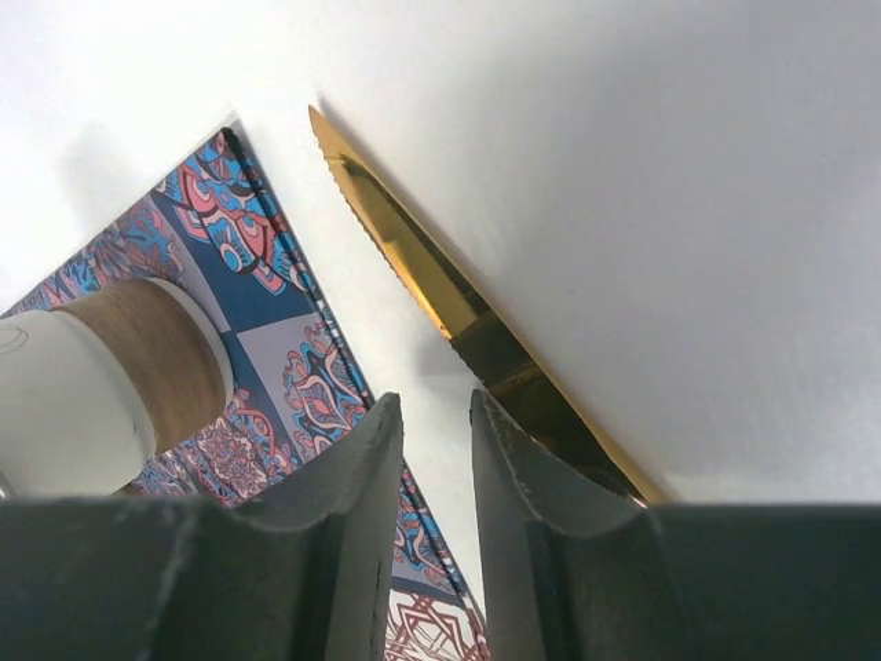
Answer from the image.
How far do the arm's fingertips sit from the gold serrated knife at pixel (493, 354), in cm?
2.2 cm
